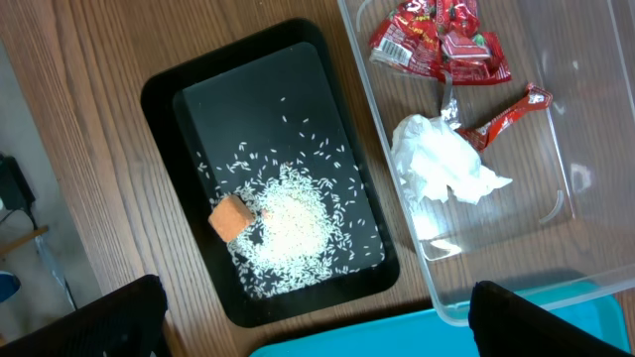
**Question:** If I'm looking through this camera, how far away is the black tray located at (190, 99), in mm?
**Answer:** 339

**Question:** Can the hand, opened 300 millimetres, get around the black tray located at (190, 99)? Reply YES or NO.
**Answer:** YES.

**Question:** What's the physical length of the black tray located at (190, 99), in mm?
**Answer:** 276

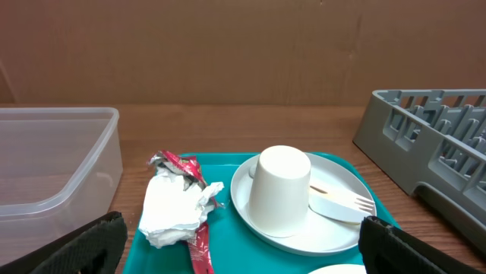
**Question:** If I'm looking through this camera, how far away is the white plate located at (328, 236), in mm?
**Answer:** 284

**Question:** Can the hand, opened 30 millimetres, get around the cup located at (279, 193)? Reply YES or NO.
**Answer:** NO.

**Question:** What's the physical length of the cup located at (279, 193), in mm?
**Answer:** 101

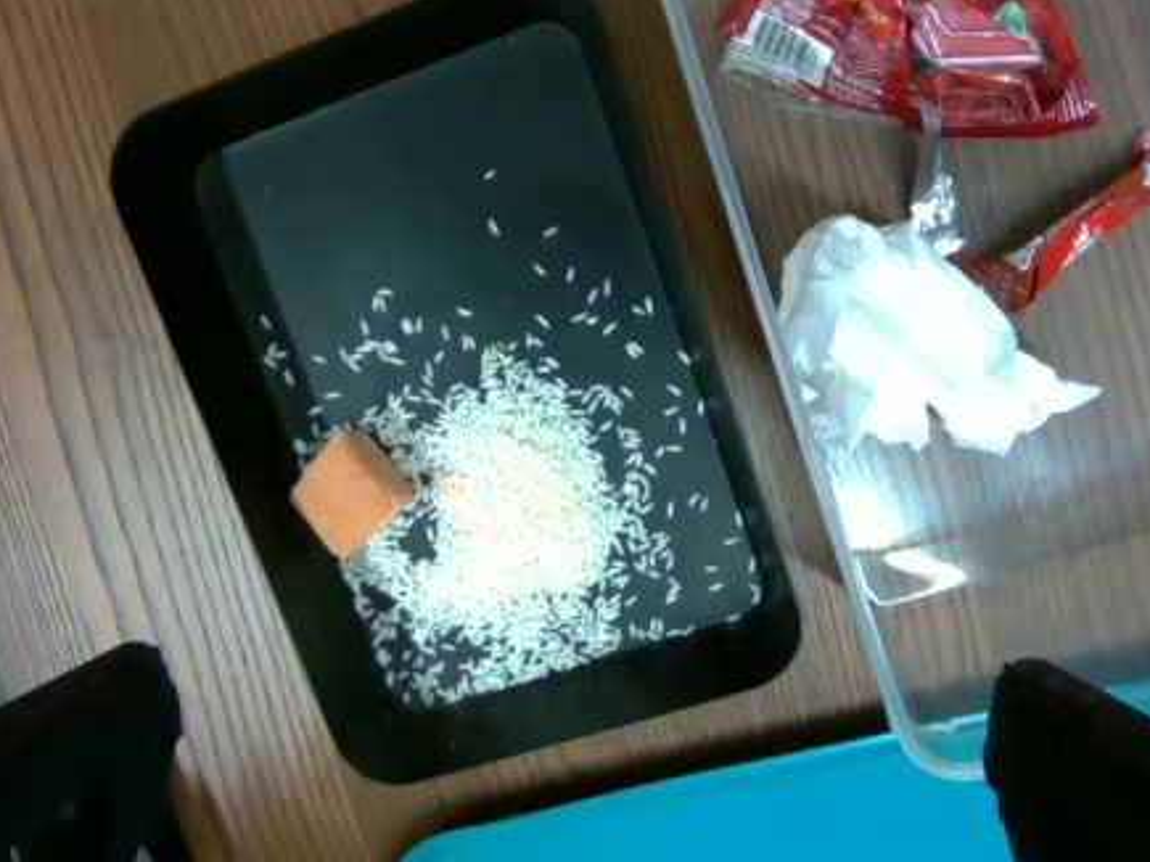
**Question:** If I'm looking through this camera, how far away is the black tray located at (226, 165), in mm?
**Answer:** 339

